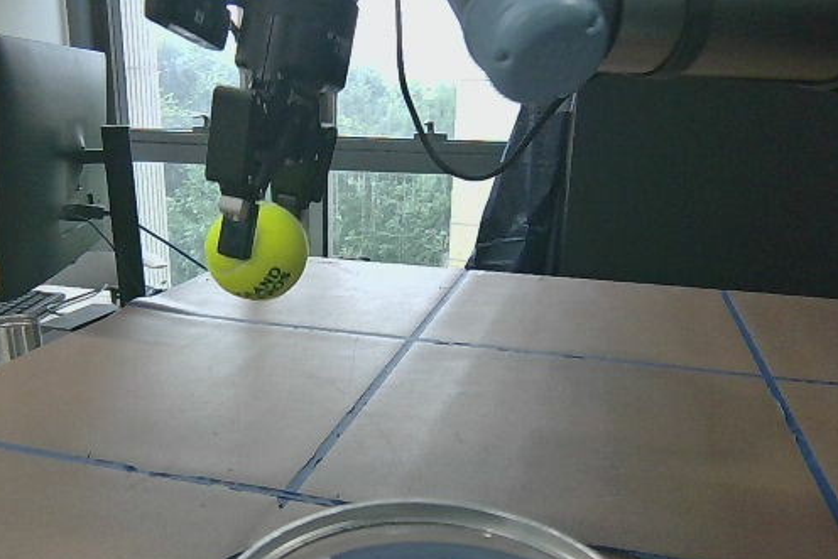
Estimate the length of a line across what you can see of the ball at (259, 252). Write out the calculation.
Real size ≈ 6.6 cm
Edge pixels: (210, 270), (306, 237)
Size in pixels = sqrt((306 - 210)^2 + (270 - 237)^2) = 102 px
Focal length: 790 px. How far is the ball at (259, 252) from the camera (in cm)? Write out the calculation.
Distance from the camera = focal length * real size / size in pixels = 790 * 6.6 / 102 = 51.1 cm
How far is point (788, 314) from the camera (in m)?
1.095
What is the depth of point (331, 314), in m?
1.070
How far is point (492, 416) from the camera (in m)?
0.748
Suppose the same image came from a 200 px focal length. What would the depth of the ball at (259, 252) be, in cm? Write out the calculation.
Distance from the camera = focal length * real size / size in pixels = 200 * 6.6 / 102 = 12.9 cm
